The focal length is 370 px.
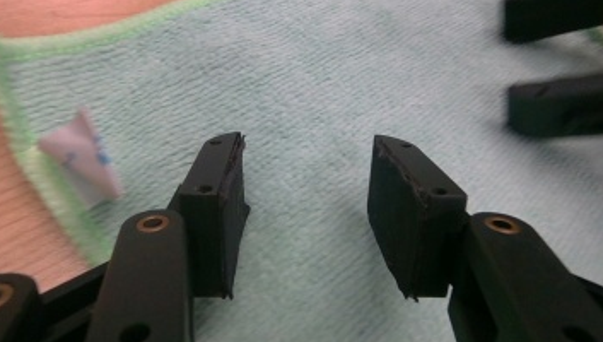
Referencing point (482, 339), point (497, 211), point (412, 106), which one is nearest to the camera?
point (482, 339)

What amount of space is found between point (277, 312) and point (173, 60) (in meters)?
0.090

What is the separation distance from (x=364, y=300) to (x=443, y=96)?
9.1 cm

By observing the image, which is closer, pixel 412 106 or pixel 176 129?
pixel 176 129

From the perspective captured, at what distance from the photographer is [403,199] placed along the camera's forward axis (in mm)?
78

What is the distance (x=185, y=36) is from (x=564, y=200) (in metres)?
0.155

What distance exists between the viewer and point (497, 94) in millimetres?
162

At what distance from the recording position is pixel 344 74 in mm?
145

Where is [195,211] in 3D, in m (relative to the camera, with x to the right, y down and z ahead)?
(-0.021, 0.008, 0.073)

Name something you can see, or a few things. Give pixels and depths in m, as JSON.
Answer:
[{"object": "small white label", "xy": [82, 156], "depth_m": 0.100}]

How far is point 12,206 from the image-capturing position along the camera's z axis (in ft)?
0.304

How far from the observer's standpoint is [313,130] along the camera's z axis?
0.129m

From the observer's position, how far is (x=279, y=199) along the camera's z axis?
0.374 feet

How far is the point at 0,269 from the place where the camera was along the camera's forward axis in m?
0.086

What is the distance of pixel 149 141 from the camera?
0.365 feet

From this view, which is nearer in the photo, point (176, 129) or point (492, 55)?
point (176, 129)

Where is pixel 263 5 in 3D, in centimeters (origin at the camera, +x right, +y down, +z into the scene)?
(-1.6, -6.8, 15.1)

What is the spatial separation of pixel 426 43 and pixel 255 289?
130 mm
